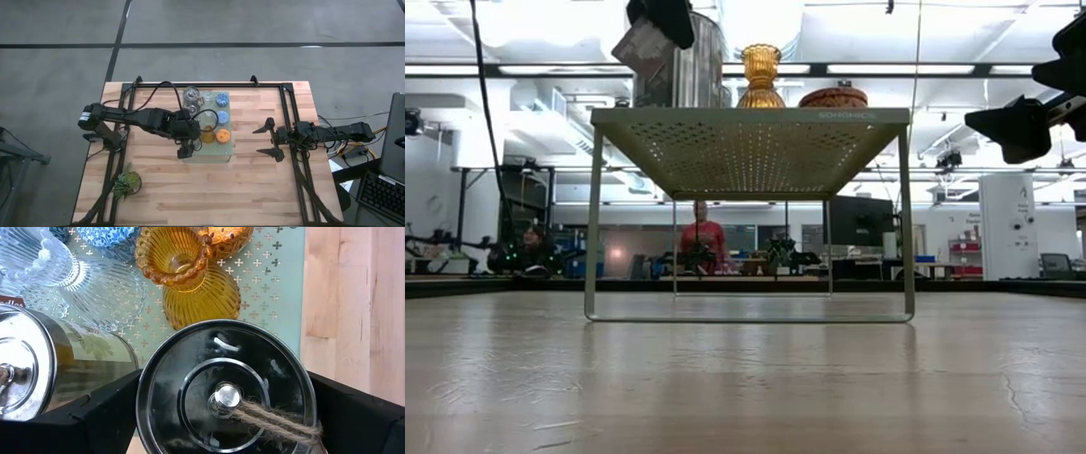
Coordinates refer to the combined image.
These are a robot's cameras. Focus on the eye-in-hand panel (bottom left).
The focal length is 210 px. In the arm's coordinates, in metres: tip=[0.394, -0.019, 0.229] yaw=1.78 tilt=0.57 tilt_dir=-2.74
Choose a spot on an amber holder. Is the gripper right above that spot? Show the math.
Amber holder: pixel (174, 255)
Going straight down, the gripper lands at: (223, 378)
Error right in the picture: about -0.024 m
Error up in the picture: about 0.064 m
Picture right, in the arm's axes = (cos(yaw), sin(yaw)) = (cos(1.78), sin(1.78)) = (-0.208, 0.978)
Picture up, in the arm's axes = (-sin(yaw), cos(yaw)) = (-0.978, -0.208)
Move = error right * picture right + error up * picture up = -0.024 * (-0.208, 0.978) + 0.064 * (-0.978, -0.208) = (-0.058, -0.037) m
Target = tip + move = (0.394, -0.019) + (-0.058, -0.037) = (0.336, -0.056) m
Length of the move = sqrt((-0.058)^2 + (-0.037)^2) = 0.069 m
Lined up (within 0.02 m)? 0.069 >= 0.02, so no
